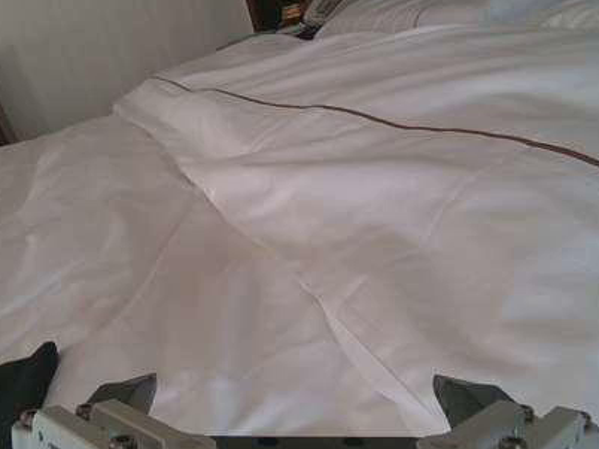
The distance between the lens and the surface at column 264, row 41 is 1430 mm.
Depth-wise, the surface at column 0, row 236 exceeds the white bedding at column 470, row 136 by 336 mm.
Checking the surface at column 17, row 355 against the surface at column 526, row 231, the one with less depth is the surface at column 526, row 231.
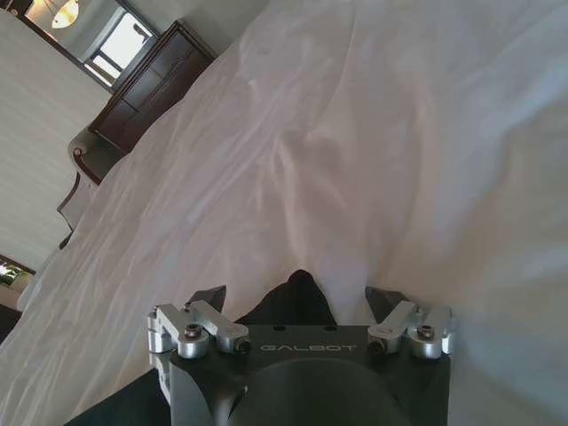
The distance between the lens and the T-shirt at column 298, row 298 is 216 mm.
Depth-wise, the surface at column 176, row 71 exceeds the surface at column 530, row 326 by 2633 mm.
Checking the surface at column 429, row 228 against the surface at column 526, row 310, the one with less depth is the surface at column 526, row 310.
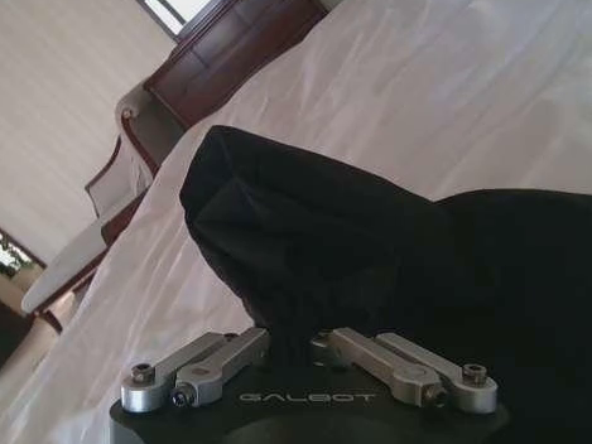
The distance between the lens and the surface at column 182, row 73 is 3022 mm.
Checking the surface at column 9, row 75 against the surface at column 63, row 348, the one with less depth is the surface at column 63, row 348.
